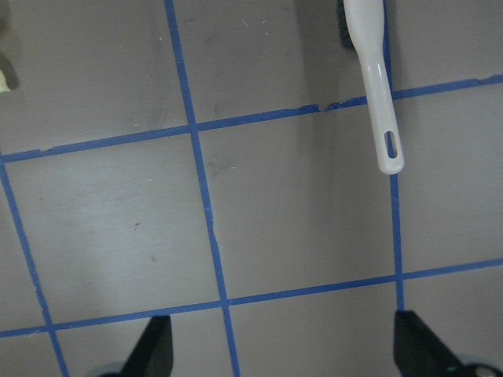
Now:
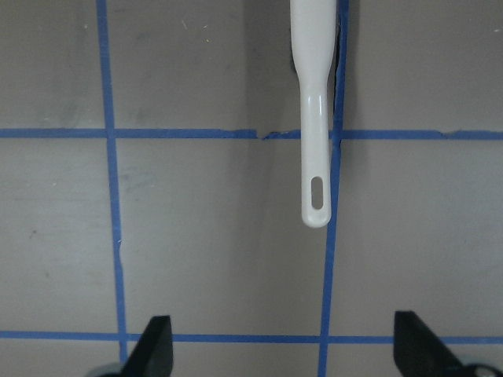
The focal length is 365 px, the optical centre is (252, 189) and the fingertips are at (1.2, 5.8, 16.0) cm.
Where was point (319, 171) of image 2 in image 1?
[389, 126]
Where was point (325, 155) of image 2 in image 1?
[392, 112]
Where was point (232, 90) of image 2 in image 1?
[293, 73]
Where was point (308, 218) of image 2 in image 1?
[386, 167]
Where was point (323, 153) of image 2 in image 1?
[390, 111]
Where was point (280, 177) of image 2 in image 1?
[344, 141]
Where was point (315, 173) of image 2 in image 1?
[386, 129]
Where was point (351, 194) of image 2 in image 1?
[407, 145]
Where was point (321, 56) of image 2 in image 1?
[375, 28]
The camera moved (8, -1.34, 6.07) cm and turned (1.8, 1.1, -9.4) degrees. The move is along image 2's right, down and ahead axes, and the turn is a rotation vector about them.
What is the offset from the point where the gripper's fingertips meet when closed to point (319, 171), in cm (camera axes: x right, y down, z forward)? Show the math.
Same point in image 1: (389, 126)
Lens distortion: small
With the camera's turn undone = (389, 126) rotated by (-1.8, -1.1, 9.4) degrees = (388, 160)
Shift in x = 388 - 319 = 69 px
Pixels from centre = 388 - 252 = 136 px
Depth = (focal length * move right - pixels from centre * move ahead) / shift = (365 * 8 - 136 * 6.07) / 69 = (2920 - 825.52) / 69 = 2094.48 / 69 = 30.4 cm
Right of the camera = (x - centre x) * depth / focal length = (319 - 252) * 30.4 / 365 = 5.6 cm
Down from the camera = (y - centre y) * depth / focal length = (171 - 189) * 30.4 / 365 = -1.5 cm
Offset = (right, down, depth) - fingertips = (5.6, -1.5, 30.4) - (1.2, 5.8, 16.0) = (4.4, -7.3, 14.4) cm
Between the fingers? no
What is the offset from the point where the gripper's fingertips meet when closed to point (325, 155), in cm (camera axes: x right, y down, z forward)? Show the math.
Same point in image 1: (392, 112)
Lens distortion: small
With the camera's turn undone = (392, 112) rotated by (-1.8, -1.1, 9.4) degrees = (393, 147)
Shift in x = 393 - 325 = 68 px
Pixels from centre = 393 - 252 = 141 px
Depth = (focal length * move right - pixels from centre * move ahead) / shift = (365 * 8 - 141 * 6.07) / 68 = (2920 - 855.87) / 68 = 2064.13 / 68 = 30.4 cm
Right of the camera = (x - centre x) * depth / focal length = (325 - 252) * 30.4 / 365 = 6.1 cm
Down from the camera = (y - centre y) * depth / focal length = (155 - 189) * 30.4 / 365 = -2.8 cm
Offset = (right, down, depth) - fingertips = (6.1, -2.8, 30.4) - (1.2, 5.8, 16.0) = (4.9, -8.6, 14.4) cm
Between the fingers? no
